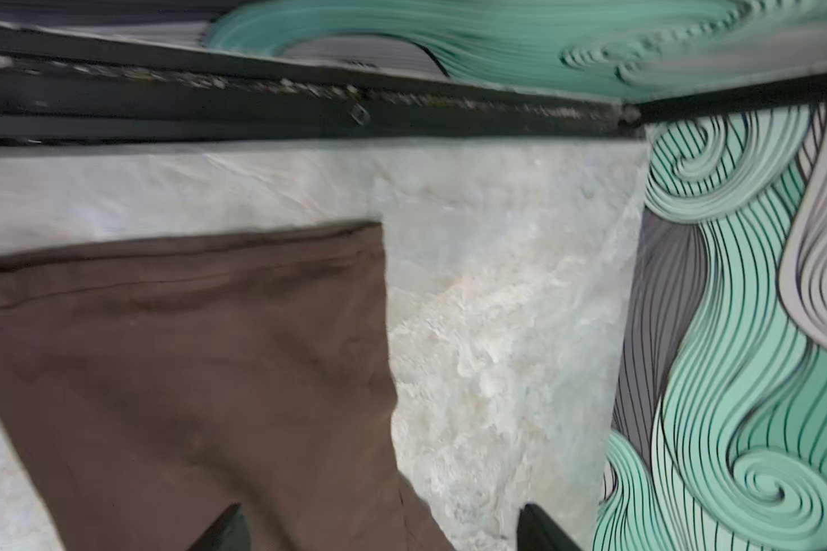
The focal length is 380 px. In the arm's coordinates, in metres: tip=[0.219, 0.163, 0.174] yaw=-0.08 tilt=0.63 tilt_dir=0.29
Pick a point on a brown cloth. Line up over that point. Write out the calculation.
Brown cloth: at (186, 375)
Spot straight below the gripper: (221, 335)
Error right in the image: about -0.020 m
Error up in the image: about -0.020 m
Image right, in the arm's axes = (cos(yaw), sin(yaw)) = (cos(-0.08), sin(-0.08)) = (0.997, -0.080)
Image up, in the arm's axes = (-sin(yaw), cos(yaw)) = (0.080, 0.997)
Move = error right * image right + error up * image up = -0.020 * (0.997, -0.080) + (-0.020) * (0.080, 0.997) = (-0.022, -0.018) m
Goal = tip + move = (0.219, 0.163) + (-0.022, -0.018) = (0.197, 0.145) m
Distance to move = sqrt((-0.022)^2 + (-0.018)^2) = 0.028 m
Already lined up (within 0.02 m)? 0.028 >= 0.02, so no
